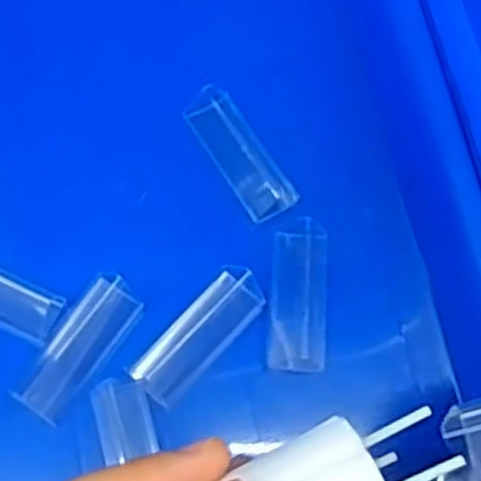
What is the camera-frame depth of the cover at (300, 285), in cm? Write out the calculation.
Edge pixels: (298, 217), (297, 373)
Physical span across the line of sight ≈ 5.6 cm
Apparent span = √((298 - 297)² + (373 - 217)²) = 156 px
Focal length ≈ 810 px
Depth = focal length · physical span / apparent span = 810 · 5.6 / 156 = 29.1 cm
